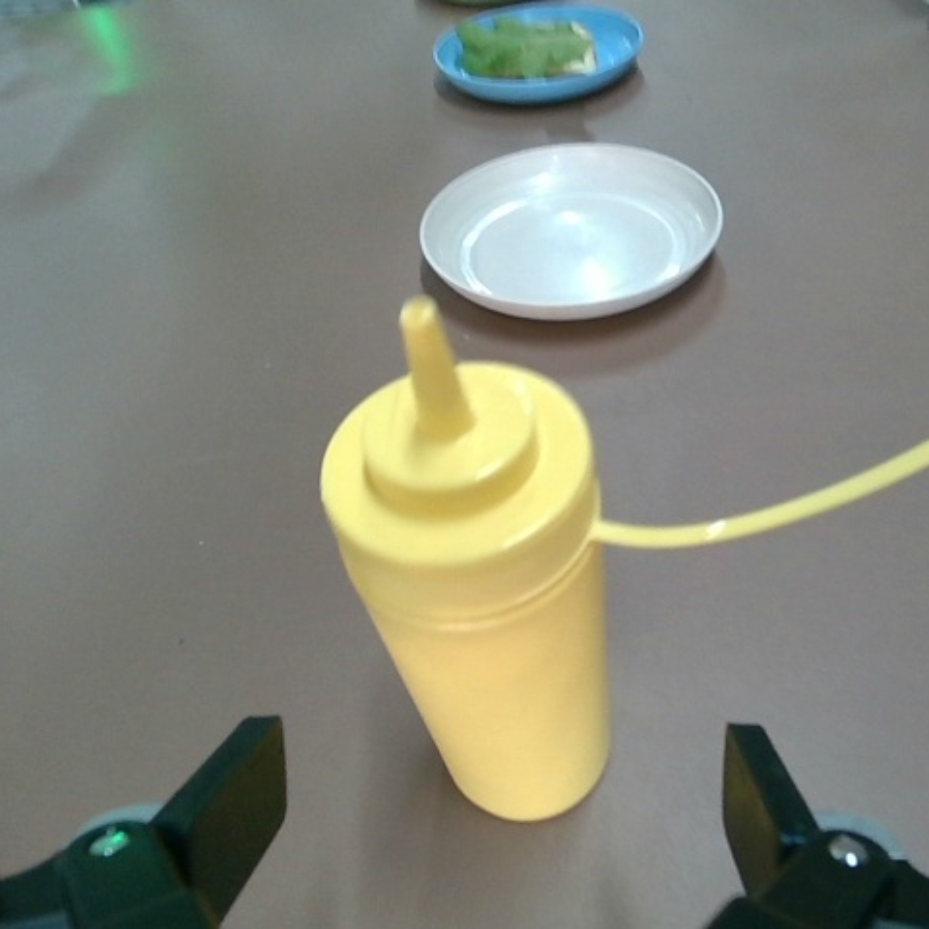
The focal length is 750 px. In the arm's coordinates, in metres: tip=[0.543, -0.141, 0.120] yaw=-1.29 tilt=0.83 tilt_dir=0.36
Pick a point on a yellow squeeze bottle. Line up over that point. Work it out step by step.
Yellow squeeze bottle: pixel (459, 473)
Spot straight below the gripper: (557, 868)
Gap right in the picture ≈ -0.004 m
Gap up in the picture ≈ 0.032 m
Picture right, in the arm's axes = (cos(yaw), sin(yaw)) = (cos(-1.29), sin(-1.29)) = (0.277, -0.961)
Picture up, in the arm's axes = (-sin(yaw), cos(yaw)) = (0.961, 0.277)
Move = gap right × picture right + gap up × picture up = -0.004 × (0.277, -0.961) + 0.032 × (0.961, 0.277) = (0.030, 0.013) m
New position = tip + move = (0.543, -0.141) + (0.030, 0.013) = (0.573, -0.128) m
Distance to move = √(0.030² + 0.013²) = 0.033 m
Already lined up (within 0.02 m)? 0.033 ≥ 0.02, so no
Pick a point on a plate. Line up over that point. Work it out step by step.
Plate: pixel (583, 231)
Spot straight below the gripper: (557, 868)
Gap right in the picture ≈ 0.022 m
Gap up in the picture ≈ 0.393 m
Picture right, in the arm's axes = (cos(yaw), sin(yaw)) = (cos(-1.29), sin(-1.29)) = (0.277, -0.961)
Picture up, in the arm's axes = (-sin(yaw), cos(yaw)) = (0.961, 0.277)
Move = gap right × picture right + gap up × picture up = 0.022 × (0.277, -0.961) + 0.393 × (0.961, 0.277) = (0.384, 0.088) m
New position = tip + move = (0.543, -0.141) + (0.384, 0.088) = (0.927, -0.053) m
Distance to move = √(0.384² + 0.088²) = 0.394 m
Already lined up (within 0.02 m)? 0.394 ≥ 0.02, so no
